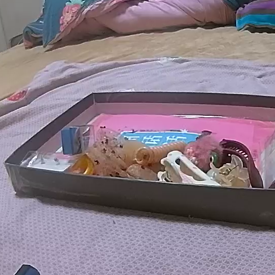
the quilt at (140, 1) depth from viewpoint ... 133 cm
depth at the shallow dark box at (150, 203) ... 28 cm
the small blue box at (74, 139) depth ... 34 cm
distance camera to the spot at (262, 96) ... 42 cm
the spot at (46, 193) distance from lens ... 33 cm
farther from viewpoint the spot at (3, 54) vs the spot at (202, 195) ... the spot at (3, 54)
